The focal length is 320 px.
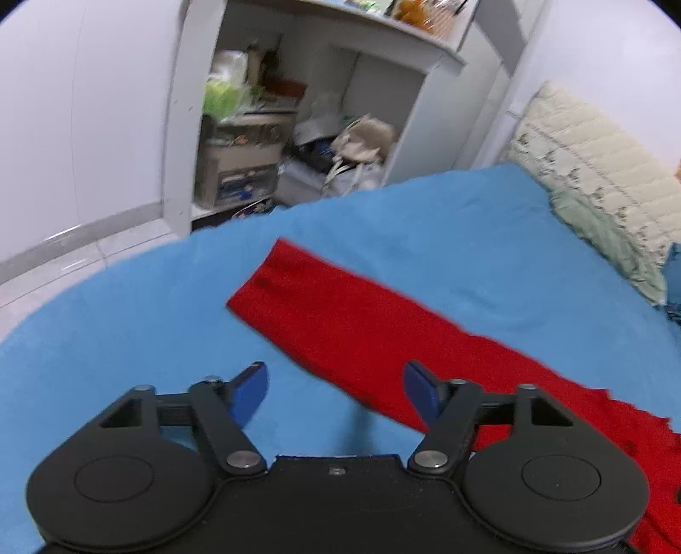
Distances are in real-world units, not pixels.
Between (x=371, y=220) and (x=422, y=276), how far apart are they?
0.087 meters

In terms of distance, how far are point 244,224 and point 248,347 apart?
12.8 centimetres

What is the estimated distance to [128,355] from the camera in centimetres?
15.0

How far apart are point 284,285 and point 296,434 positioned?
10.9cm

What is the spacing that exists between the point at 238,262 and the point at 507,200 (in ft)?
2.300

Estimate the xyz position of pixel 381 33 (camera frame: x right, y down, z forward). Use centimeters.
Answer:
(11.2, -67.3, 59.6)

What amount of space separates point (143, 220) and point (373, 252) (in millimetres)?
906

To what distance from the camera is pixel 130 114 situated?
2.116ft

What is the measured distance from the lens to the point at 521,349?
28.5 cm

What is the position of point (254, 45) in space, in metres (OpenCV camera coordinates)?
(-0.243, -0.735, 0.689)

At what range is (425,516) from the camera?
4.5cm

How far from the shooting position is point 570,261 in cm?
59.6

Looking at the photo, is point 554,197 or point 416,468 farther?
point 554,197

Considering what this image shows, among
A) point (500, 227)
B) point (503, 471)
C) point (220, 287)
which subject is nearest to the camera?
point (503, 471)

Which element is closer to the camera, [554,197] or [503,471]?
[503,471]

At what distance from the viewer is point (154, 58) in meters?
0.577

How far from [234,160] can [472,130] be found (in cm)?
108.8

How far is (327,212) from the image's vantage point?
32.4 centimetres

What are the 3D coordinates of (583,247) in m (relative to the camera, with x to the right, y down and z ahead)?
(0.802, -0.159, 0.793)

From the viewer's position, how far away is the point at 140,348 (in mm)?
156

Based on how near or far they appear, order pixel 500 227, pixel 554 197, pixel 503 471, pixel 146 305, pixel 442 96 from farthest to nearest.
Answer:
1. pixel 554 197
2. pixel 442 96
3. pixel 500 227
4. pixel 146 305
5. pixel 503 471

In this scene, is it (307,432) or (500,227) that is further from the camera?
(500,227)

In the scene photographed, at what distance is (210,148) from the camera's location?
2.380ft
